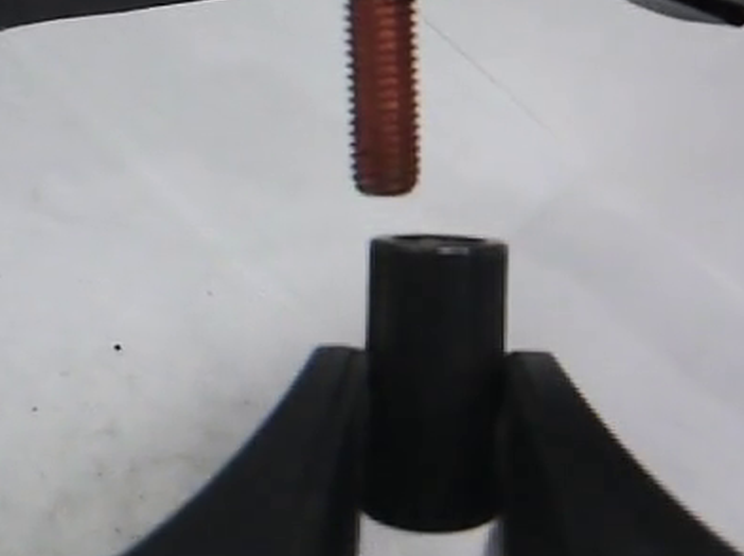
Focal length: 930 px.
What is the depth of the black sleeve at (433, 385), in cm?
10.7
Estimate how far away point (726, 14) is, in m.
0.15
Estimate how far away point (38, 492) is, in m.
0.38
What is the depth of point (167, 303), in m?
0.48
